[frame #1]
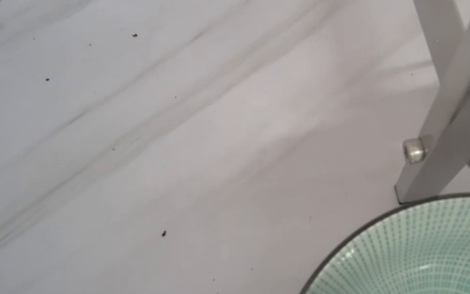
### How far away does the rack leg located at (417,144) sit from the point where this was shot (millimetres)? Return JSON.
{"answer_mm": 102}

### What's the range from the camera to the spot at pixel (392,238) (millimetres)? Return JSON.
{"answer_mm": 90}

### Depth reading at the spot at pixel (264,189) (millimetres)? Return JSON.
{"answer_mm": 177}

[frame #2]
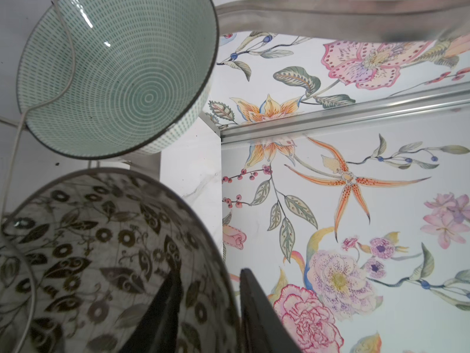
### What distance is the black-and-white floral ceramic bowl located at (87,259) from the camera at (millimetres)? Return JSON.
{"answer_mm": 107}

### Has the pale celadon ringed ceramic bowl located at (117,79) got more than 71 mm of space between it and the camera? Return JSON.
{"answer": true}

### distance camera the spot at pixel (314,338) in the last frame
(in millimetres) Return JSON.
{"answer_mm": 439}

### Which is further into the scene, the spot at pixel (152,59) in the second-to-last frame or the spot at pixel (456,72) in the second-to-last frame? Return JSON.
{"answer": "spot at pixel (152,59) in the second-to-last frame"}

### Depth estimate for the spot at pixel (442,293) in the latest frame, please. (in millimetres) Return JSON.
{"answer_mm": 404}

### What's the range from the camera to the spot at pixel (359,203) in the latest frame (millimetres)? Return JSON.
{"answer_mm": 457}

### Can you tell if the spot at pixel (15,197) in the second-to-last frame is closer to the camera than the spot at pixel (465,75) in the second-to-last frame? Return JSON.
{"answer": false}

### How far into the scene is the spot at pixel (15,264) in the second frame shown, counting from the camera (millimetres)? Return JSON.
{"answer_mm": 82}

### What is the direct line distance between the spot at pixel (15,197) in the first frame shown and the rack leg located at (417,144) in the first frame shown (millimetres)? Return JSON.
{"answer_mm": 228}

